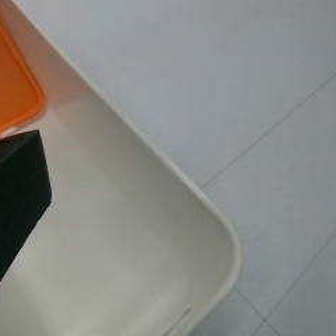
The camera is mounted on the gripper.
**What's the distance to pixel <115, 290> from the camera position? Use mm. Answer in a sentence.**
Pixel <115, 290> appears at a camera distance of 193 millimetres.

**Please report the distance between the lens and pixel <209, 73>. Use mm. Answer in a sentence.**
Pixel <209, 73> lies at roughly 297 millimetres from the camera.

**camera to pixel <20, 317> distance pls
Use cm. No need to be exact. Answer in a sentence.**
In camera coordinates, pixel <20, 317> has a depth of 18 centimetres.

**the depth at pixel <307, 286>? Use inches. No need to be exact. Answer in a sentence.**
Pixel <307, 286> has a depth from the camera of 8 inches.

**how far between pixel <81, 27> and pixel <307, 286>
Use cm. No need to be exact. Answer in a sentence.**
The Euclidean distance from pixel <81, 27> to pixel <307, 286> measures 31 centimetres.

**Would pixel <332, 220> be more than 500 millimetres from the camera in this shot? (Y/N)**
N

